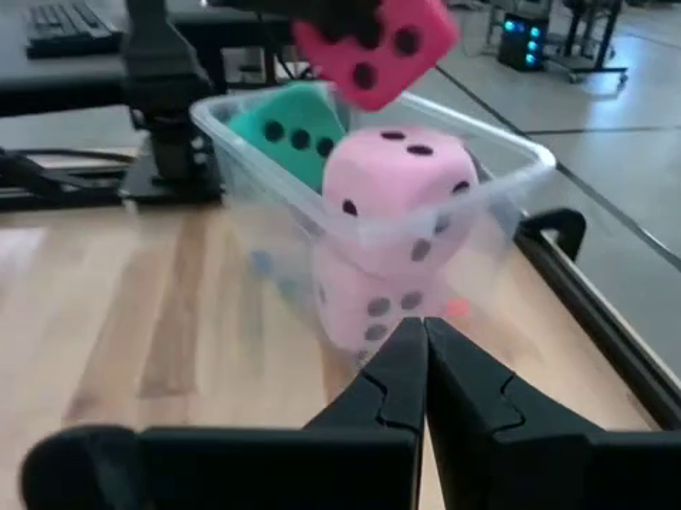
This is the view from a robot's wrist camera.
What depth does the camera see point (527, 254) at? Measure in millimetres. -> around 467 millimetres
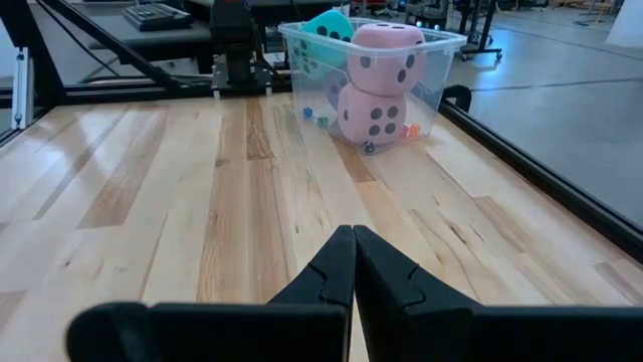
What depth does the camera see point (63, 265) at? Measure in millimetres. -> around 297 millimetres
